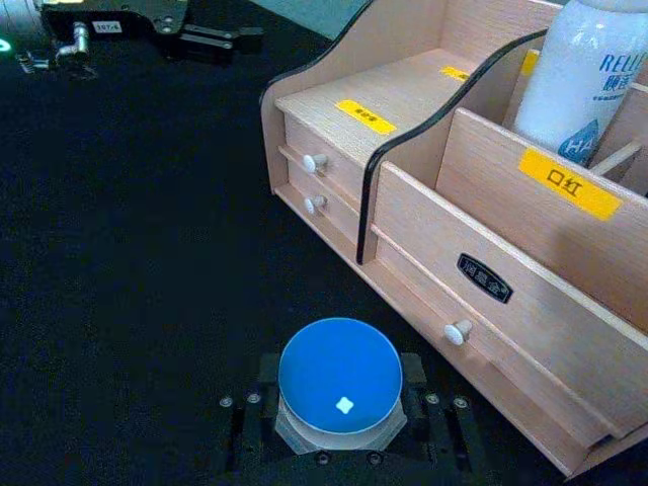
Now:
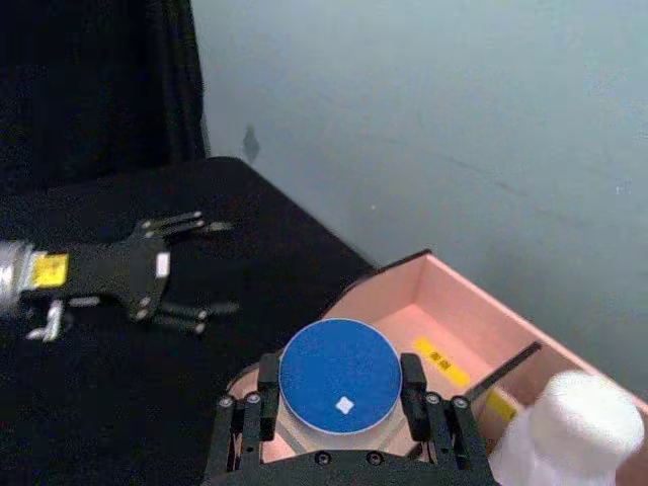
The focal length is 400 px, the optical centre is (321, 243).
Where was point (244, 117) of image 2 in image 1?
out of view
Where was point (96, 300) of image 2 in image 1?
[119, 28]
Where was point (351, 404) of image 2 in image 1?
moved
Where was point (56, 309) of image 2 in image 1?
[80, 28]
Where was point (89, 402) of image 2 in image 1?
[125, 167]
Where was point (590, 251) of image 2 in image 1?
out of view
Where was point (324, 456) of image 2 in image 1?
on the gripper
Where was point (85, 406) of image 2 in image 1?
[122, 170]
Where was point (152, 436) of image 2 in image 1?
[190, 186]
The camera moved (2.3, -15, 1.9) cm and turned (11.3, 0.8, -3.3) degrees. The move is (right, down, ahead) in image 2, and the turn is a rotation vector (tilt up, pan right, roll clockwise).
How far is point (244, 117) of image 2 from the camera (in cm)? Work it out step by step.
In image 1: out of view, so can't triangulate
Depth by eye ≈ 74.1 cm
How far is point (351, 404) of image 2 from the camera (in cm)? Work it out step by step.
In image 1: it moved, so can't triangulate
Depth by eye ≈ 14.7 cm
